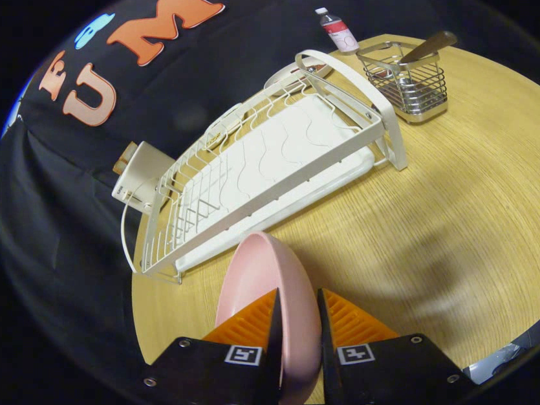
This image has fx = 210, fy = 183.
What is the distance between the camera and the spot at pixel <473, 154>?
A) 20.0 cm
B) 29.3 cm
C) 13.7 cm
D) 9.4 cm
C
Estimate the camera's range to the spot at pixel <352, 125>.
A) 26.8 cm
B) 15.4 cm
A
Distance from camera: which is greater, the spot at pixel <141, 195> or the spot at pixel <191, 218>?
A) the spot at pixel <191, 218>
B) the spot at pixel <141, 195>
B
